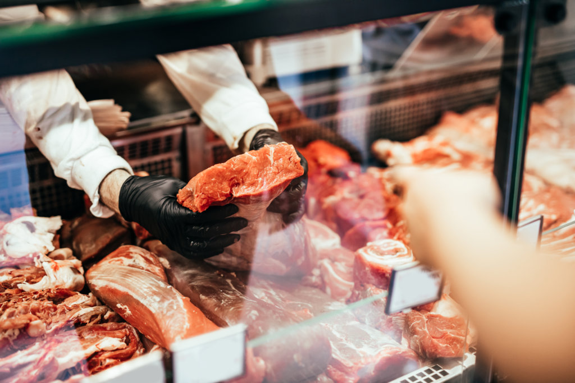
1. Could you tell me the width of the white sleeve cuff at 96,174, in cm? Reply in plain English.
For the white sleeve cuff at 96,174, the width is 10.0 centimetres.
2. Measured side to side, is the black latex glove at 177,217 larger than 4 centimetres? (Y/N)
Y
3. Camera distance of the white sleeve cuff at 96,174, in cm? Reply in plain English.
The white sleeve cuff at 96,174 appears at a camera distance of 109.4 centimetres.
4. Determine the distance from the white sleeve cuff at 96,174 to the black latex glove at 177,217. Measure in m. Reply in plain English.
As the crow flies, the white sleeve cuff at 96,174 to the black latex glove at 177,217 is 0.172 metres.
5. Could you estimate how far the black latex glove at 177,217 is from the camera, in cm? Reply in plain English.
The black latex glove at 177,217 is at a depth of 100.7 centimetres.
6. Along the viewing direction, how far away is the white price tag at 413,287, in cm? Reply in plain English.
From where the picture was taken, the white price tag at 413,287 is about 107.2 centimetres away.
